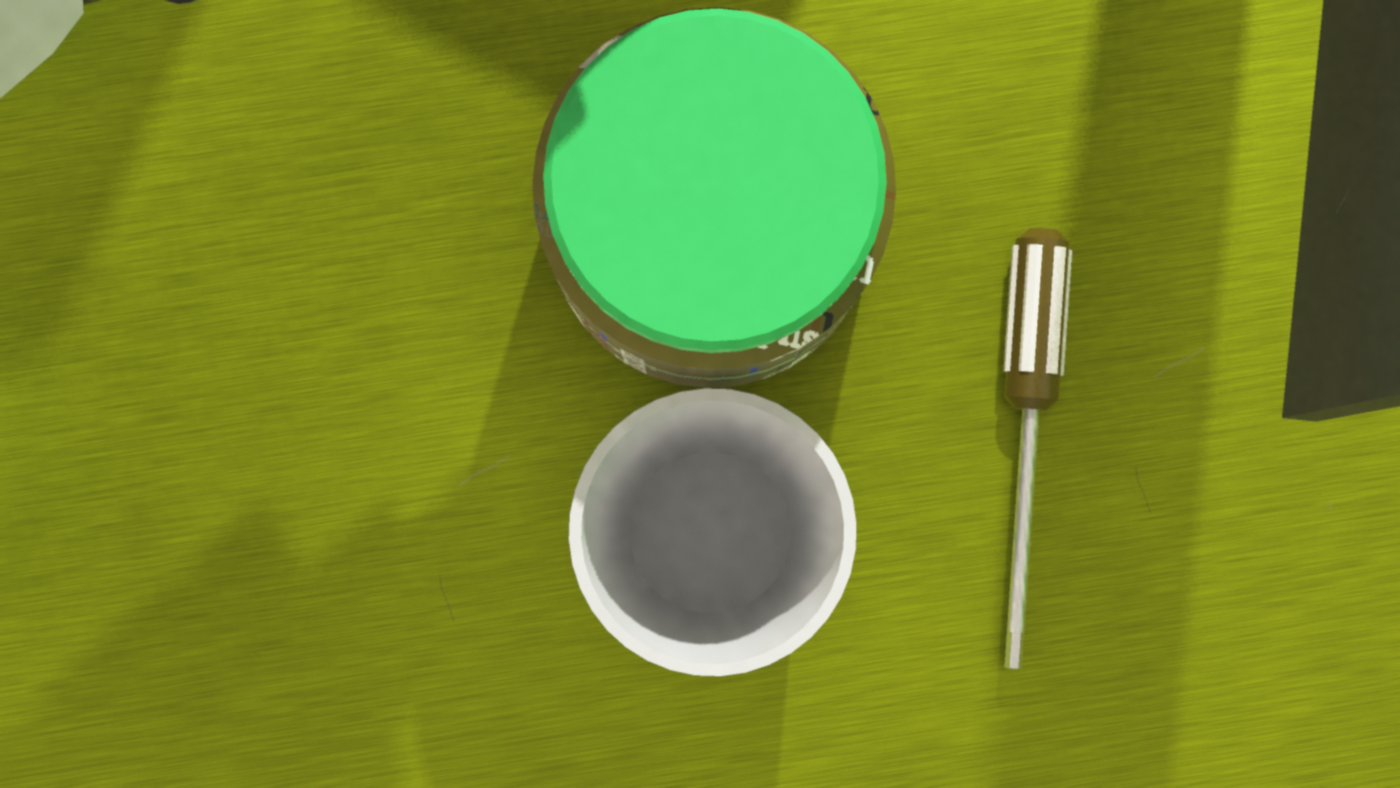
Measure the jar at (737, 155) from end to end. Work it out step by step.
Real size ~ 9.5 cm
Edge pixels: (601, 343), (820, 42)
Apparent size = sqrt((820 - 601)**2 + (343 - 42)**2) = 372 px
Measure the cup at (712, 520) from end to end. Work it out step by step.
Real size ~ 7.2 cm
Edge pixels: (712, 389), (712, 675)
Apparent size = 675 - 389 = 286 px
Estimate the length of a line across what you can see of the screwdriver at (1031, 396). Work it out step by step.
Real size ~ 12.1 cm
Edge pixels: (1013, 668), (1043, 228)
Apparent size = sqrt((1043 - 1013)**2 + (668 - 228)**2) = 441 px
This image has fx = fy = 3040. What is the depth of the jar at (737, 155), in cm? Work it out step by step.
Distance = focal length * real size / apparent size = 3040 * 9.5 / 372 = 77.6 cm
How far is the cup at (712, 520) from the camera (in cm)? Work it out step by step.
Distance = focal length * real size / apparent size = 3040 * 7.2 / 286 = 76.5 cm
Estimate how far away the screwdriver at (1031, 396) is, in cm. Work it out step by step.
Distance = focal length * real size / apparent size = 3040 * 12.1 / 441 = 83.4 cm
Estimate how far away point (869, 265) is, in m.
0.74
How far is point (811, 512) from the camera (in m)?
0.80
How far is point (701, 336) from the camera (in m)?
0.73
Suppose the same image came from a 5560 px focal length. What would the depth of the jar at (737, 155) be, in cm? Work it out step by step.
Distance = focal length * real size / apparent size = 5560 * 9.5 / 372 = 142.0 cm
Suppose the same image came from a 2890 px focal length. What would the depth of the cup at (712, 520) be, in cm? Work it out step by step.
Distance = focal length * real size / apparent size = 2890 * 7.2 / 286 = 72.8 cm
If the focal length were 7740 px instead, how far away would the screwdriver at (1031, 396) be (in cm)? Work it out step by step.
Distance = focal length * real size / apparent size = 7740 * 12.1 / 441 = 212.4 cm
